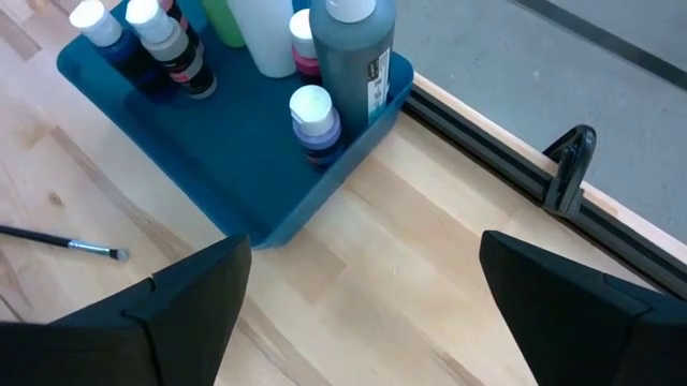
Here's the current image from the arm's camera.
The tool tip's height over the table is 0.18 m.
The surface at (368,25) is 0.14 m above the table.
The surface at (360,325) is 0.00 m above the table.
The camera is 0.29 m above the table.
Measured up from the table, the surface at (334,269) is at 0.00 m.
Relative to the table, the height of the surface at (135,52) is 0.07 m.
